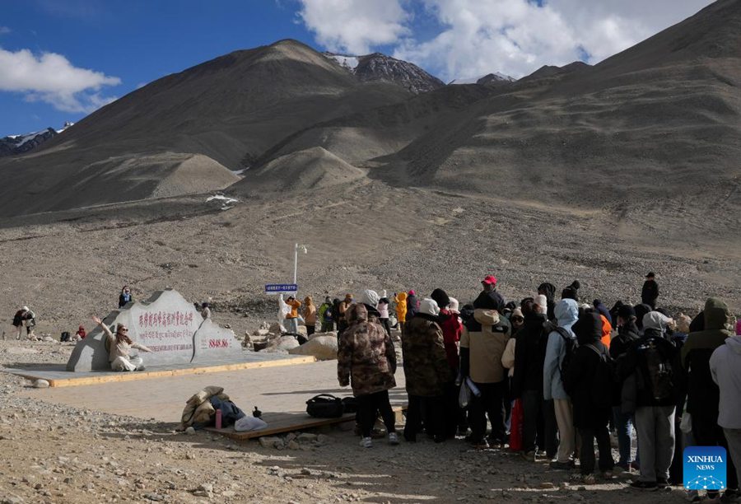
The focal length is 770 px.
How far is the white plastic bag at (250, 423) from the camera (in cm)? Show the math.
Endpoints: (233, 428), (267, 423)
True size ≈ 36.8 cm
Apparent size = √((267 - 233)² + (428 - 423)²) = 34 px
Distance from the camera = focal length × true size / apparent size = 770 × 36.8 / 34 = 833.4 cm
